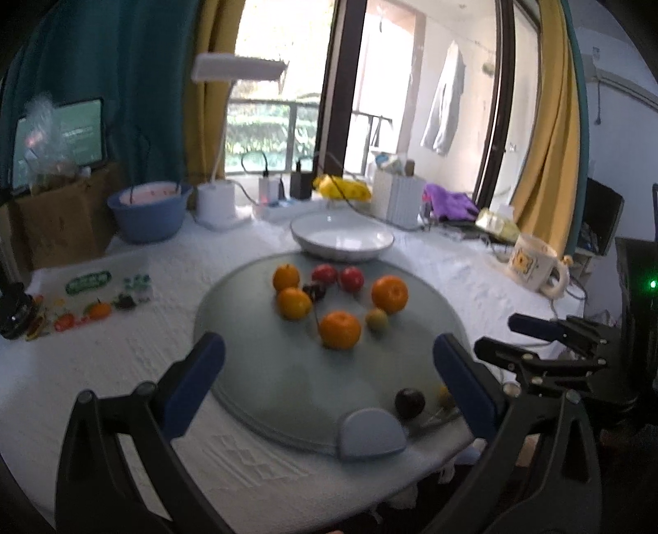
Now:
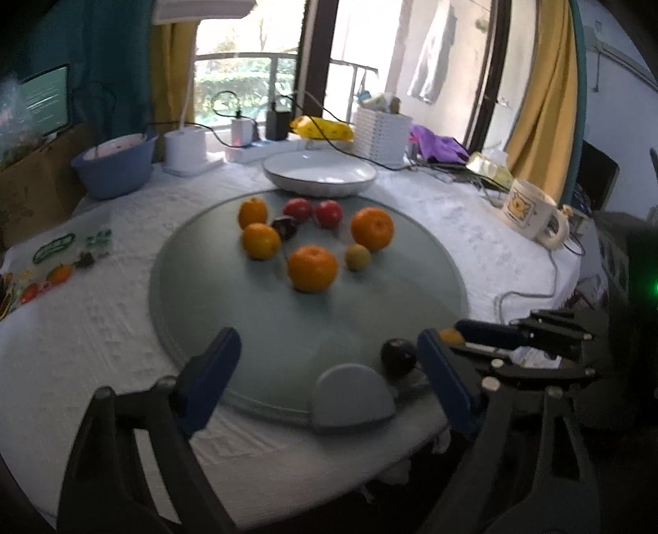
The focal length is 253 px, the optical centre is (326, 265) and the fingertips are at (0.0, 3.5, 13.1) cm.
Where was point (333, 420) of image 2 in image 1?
[356, 451]
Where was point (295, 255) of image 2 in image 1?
[326, 319]
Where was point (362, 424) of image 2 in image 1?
[379, 455]
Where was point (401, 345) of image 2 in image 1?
[412, 393]
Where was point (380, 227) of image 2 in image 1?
[396, 293]
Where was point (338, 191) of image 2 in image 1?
[359, 257]
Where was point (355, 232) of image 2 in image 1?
[375, 298]
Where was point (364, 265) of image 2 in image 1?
[382, 326]
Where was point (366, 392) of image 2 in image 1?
[383, 430]
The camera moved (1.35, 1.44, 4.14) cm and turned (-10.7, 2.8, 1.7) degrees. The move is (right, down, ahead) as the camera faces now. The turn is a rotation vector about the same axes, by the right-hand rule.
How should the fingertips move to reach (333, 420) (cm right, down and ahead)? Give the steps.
Same point in image 1: (356, 451)
Lens distortion: too large to triangulate
Depth by eye ≈ 12.2 cm
Right of the camera ≈ 0.4 cm
Down from the camera ≈ 8.6 cm
Offset = (right, down, depth) - fingertips = (0.4, 8.6, 12.2) - (0.0, 3.5, 13.1) = (0.4, 5.1, -0.9) cm
If I closed now, would that point be between the fingertips? no
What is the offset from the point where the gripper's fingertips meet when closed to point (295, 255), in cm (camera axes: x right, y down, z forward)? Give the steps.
Same point in image 1: (326, 319)
Lens distortion: small
With the camera's turn undone = (326, 319) rotated by (10.7, -2.8, -1.7) degrees = (315, 271)
Parallax in x = 315 - 295 = 20 px
Pixels from centre = 315 - 326 = -11 px
Depth = (focal length × move right - pixels from centre × move ahead) / parallax = (253 × 1.35 - (-11) × 4.14) / 20 = (341.55 - (-45.54)) / 20 = 387.09 / 20 = 19.4 cm
Right of the camera = (x - centre x) × depth / focal length = (295 - 326) × 19.4 / 253 = -2.4 cm
Down from the camera = (y - centre y) × depth / focal length = (255 - 265) × 19.4 / 253 = -0.8 cm
Offset = (right, down, depth) - fingertips = (-2.4, -0.8, 19.4) - (0.0, 3.5, 13.1) = (-2.4, -4.3, 6.3) cm
If I closed now, would that point be between the fingertips? no
